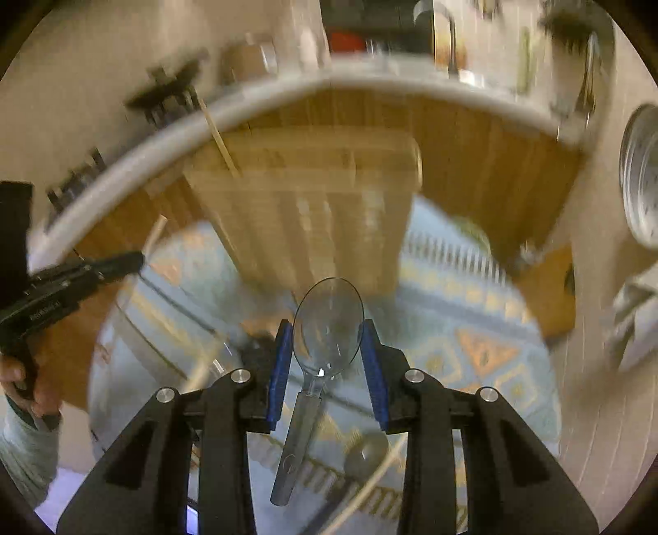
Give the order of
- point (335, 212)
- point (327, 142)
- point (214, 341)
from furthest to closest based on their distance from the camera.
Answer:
1. point (214, 341)
2. point (327, 142)
3. point (335, 212)

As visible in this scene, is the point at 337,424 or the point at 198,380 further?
the point at 198,380

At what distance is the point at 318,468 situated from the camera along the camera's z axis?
16.7cm

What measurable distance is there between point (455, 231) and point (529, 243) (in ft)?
2.862

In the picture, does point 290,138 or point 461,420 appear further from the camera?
point 290,138

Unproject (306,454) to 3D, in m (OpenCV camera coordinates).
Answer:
(-0.019, 0.162, 0.175)

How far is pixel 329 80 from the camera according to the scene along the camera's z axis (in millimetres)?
815

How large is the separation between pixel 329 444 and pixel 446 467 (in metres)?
0.177

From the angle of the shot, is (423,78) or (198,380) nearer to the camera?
(198,380)

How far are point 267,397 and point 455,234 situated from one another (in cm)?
32.1

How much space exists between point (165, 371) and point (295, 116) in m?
0.856

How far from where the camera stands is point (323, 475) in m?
0.162

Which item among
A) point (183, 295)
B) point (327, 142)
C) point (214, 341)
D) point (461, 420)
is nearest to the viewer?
point (461, 420)

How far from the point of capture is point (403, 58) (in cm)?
102.1

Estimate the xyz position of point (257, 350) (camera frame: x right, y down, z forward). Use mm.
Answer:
(-72, 83, 240)

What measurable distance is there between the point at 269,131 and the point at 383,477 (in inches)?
34.03

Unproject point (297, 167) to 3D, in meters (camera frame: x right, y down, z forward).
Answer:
(-0.030, -0.096, 0.228)

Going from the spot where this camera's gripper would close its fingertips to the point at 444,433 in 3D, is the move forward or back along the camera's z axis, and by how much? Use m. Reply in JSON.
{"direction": "back", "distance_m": 0.077}

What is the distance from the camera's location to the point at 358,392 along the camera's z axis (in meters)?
0.208

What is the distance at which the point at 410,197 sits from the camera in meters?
0.155

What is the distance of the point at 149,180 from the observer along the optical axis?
0.457 meters

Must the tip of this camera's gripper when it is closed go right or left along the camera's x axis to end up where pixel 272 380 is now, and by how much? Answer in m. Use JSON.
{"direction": "left", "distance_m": 0.021}

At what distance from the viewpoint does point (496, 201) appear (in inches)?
32.74

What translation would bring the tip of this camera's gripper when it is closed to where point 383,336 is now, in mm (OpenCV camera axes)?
(53, 31, 111)

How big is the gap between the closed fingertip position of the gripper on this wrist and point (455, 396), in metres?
0.073

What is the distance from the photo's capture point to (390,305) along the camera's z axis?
0.853 ft
